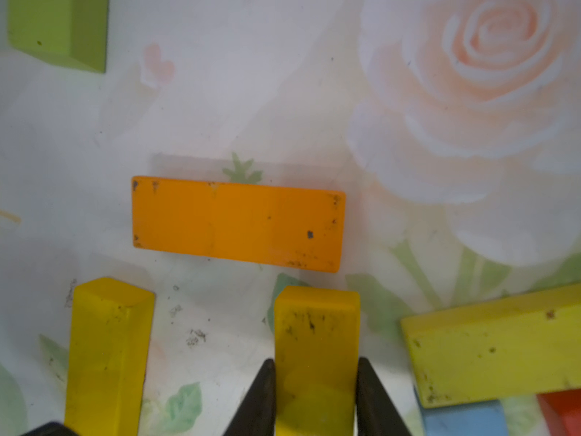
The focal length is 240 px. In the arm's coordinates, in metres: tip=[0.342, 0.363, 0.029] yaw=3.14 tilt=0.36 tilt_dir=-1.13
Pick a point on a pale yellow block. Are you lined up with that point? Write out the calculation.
Pale yellow block: pixel (538, 331)
Going straight down, the gripper lands at: (316, 365)
Gap right in the picture ≈ 0.077 m
Gap up in the picture ≈ 0.018 m
Picture right, in the arm's axes = (cos(yaw), sin(yaw)) = (cos(3.14), sin(3.14)) = (-1.000, 0.002)
Picture up, in the arm's axes = (-sin(yaw), cos(yaw)) = (-0.002, -1.000)
Move = gap right × picture right + gap up × picture up = 0.077 × (-1.000, 0.002) + 0.018 × (-0.002, -1.000) = (-0.077, -0.018) m
Target = tip + move = (0.342, 0.363) + (-0.077, -0.018) = (0.265, 0.345) m
Distance to move = √((-0.077)² + (-0.018)²) = 0.079 m
Lined up (within 0.02 m)? 0.079 ≥ 0.02, so no
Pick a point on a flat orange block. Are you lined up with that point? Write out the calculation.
Flat orange block: pixel (237, 223)
Going straight down, the gripper lands at: (316, 365)
Gap right in the picture ≈ -0.032 m
Gap up in the picture ≈ 0.050 m
Picture right, in the arm's axes = (cos(yaw), sin(yaw)) = (cos(3.14), sin(3.14)) = (-1.000, 0.002)
Picture up, in the arm's axes = (-sin(yaw), cos(yaw)) = (-0.002, -1.000)
Move = gap right × picture right + gap up × picture up = -0.032 × (-1.000, 0.002) + 0.050 × (-0.002, -1.000) = (0.032, -0.050) m
Target = tip + move = (0.342, 0.363) + (0.032, -0.050) = (0.374, 0.313) m
Distance to move = √(0.032² + (-0.050)²) = 0.059 m
Lined up (within 0.02 m)? 0.059 ≥ 0.02, so no
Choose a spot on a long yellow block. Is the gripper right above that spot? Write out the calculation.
Long yellow block: pixel (108, 351)
Going straight down, the gripper lands at: (316, 365)
Gap right in the picture ≈ -0.096 m
Gap up in the picture ≈ -0.006 m, after correcting for the viewing angle (in raw pixels, the point is above the landing spot)
Picture right, in the arm's axes = (cos(yaw), sin(yaw)) = (cos(3.14), sin(3.14)) = (-1.000, 0.002)
Picture up, in the arm's axes = (-sin(yaw), cos(yaw)) = (-0.002, -1.000)
Move = gap right × picture right + gap up × picture up = -0.096 × (-1.000, 0.002) + (-0.006) × (-0.002, -1.000) = (0.096, 0.006) m
Target = tip + move = (0.342, 0.363) + (0.096, 0.006) = (0.438, 0.369) m
Distance to move = √(0.096² + 0.006²) = 0.096 m
Lined up (within 0.02 m)? 0.096 ≥ 0.02, so no
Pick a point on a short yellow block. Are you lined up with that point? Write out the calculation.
Short yellow block: pixel (316, 331)
Going straight down, the gripper lands at: (316, 365)
Gap right in the picture ≈ 0.001 m
Gap up in the picture ≈ 0.018 m
Picture right, in the arm's axes = (cos(yaw), sin(yaw)) = (cos(3.14), sin(3.14)) = (-1.000, 0.002)
Picture up, in the arm's axes = (-sin(yaw), cos(yaw)) = (-0.002, -1.000)
Move = gap right × picture right + gap up × picture up = 0.001 × (-1.000, 0.002) + 0.018 × (-0.002, -1.000) = (-0.001, -0.018) m
Target = tip + move = (0.342, 0.363) + (-0.001, -0.018) = (0.341, 0.345) m
Distance to move = √((-0.001)² + (-0.018)²) = 0.018 m
Lined up (within 0.02 m)? 0.018 < 0.02, so yes
